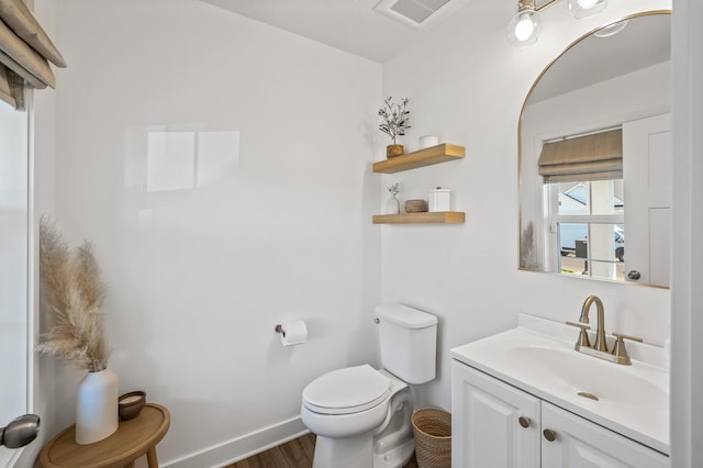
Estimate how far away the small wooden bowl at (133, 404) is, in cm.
136.6
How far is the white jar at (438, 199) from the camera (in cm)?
179.7
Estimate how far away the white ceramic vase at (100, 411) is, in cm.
124.6
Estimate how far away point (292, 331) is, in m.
1.86
